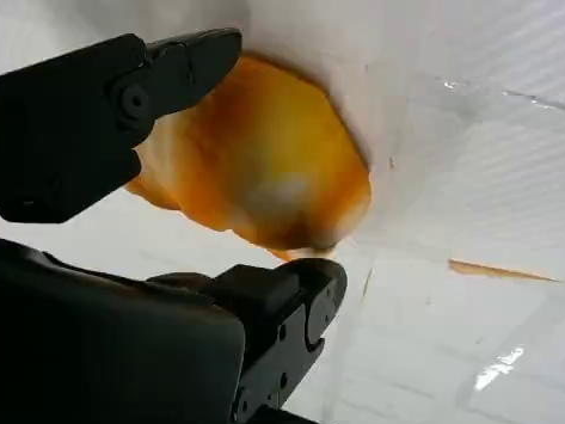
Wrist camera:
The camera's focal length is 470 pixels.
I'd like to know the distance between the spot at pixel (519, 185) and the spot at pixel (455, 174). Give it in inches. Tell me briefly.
It's about 0.8 inches.
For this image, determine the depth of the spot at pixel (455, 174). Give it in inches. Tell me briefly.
The depth is 6.7 inches.
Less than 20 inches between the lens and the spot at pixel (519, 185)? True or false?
True.
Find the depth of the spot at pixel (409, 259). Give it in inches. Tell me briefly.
I'd estimate 8.7 inches.
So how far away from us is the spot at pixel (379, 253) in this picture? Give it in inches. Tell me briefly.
Roughly 8.9 inches.
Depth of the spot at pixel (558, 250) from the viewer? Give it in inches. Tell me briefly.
7.2 inches, roughly.
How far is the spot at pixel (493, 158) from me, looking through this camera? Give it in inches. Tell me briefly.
Around 6.3 inches.
